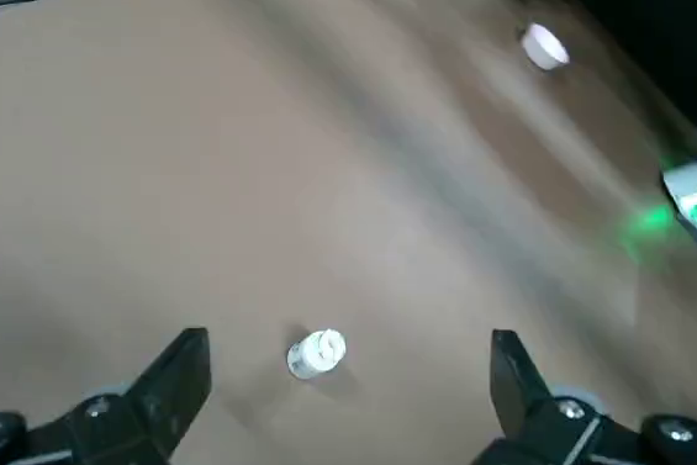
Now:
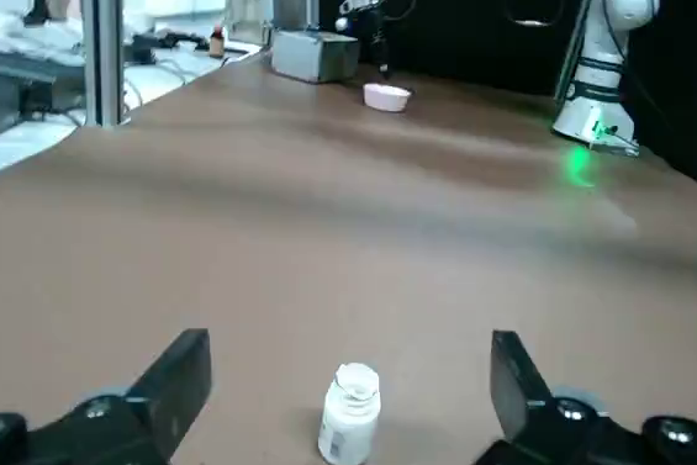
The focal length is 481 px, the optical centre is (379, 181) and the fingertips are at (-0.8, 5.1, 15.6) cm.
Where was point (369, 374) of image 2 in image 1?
[341, 342]
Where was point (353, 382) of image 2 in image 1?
[325, 347]
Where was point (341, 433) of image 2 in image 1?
[304, 362]
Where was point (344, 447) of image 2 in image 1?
[302, 368]
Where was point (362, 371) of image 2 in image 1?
[335, 338]
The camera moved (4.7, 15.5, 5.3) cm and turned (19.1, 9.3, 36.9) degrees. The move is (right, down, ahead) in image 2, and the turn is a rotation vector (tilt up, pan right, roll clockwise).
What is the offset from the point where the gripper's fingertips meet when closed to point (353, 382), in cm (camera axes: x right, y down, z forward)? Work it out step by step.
Match in image 1: (325, 347)
Lens distortion: small
Without the rotation = (325, 347) rotated by (-19.1, -9.3, -36.9) degrees = (424, 577)
Disparity in y = 577 - 382 = 195 px
Pixels from centre = 577 - 181 = 396 px
Depth = (focal length * move down - pixels from centre * move ahead) / disparity = (481 * 15.5 - 396 * 5.3) / 195 = (7455.5 - 2098.8) / 195 = 5356.7 / 195 = 27.5 cm
Right of the camera = (x - centre x) * depth / focal length = (353 - 379) * 27.5 / 481 = -1.5 cm
Down from the camera = (y - centre y) * depth / focal length = (382 - 181) * 27.5 / 481 = 11.5 cm
From the fingertips = (right, down, depth) - fingertips = (-1.5, 11.5, 27.5) - (-0.8, 5.1, 15.6) = (-0.7, 6.4, 11.9) cm
Is that point where the fingertips would close? no
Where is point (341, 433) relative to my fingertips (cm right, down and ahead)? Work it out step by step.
Match in image 1: (304, 362)
Lens distortion: small
Without the rotation = (304, 362) rotated by (-19.1, -9.3, -36.9) degrees = (416, 616)
Disparity in y = 616 - 433 = 183 px
Pixels from centre = 616 - 181 = 435 px
Depth = (focal length * move down - pixels from centre * move ahead) / disparity = (481 * 15.5 - 435 * 5.3) / 183 = (7455.5 - 2305.5) / 183 = 5150 / 183 = 28.1 cm
Right of the camera ≈ -2.3 cm
Down from the camera ≈ 14.9 cm
From the fingertips = (right, down, depth) - fingertips = (-2.3, 14.9, 28.1) - (-0.8, 5.1, 15.6) = (-1.5, 9.8, 12.5) cm
Is that point where the fingertips would close? no
